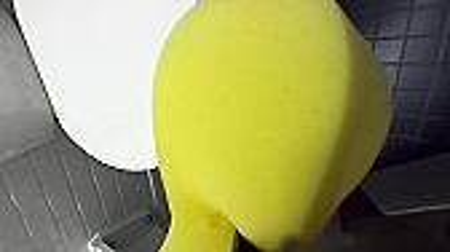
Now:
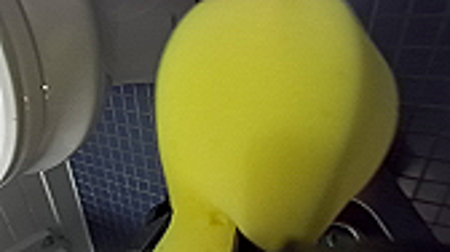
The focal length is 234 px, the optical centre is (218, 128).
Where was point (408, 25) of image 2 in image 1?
out of view
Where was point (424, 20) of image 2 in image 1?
out of view
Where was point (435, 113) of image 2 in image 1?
out of view
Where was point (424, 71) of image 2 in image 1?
out of view
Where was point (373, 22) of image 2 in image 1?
out of view
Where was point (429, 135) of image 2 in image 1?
out of view
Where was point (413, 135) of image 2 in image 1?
out of view
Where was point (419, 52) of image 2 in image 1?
out of view
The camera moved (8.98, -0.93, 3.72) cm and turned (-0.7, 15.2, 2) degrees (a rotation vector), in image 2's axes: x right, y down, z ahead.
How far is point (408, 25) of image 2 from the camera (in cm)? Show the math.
In image 1: out of view, so can't triangulate
Estimated depth ≈ 41.7 cm
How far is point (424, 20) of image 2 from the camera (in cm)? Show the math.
In image 1: out of view, so can't triangulate
Estimated depth ≈ 40.5 cm
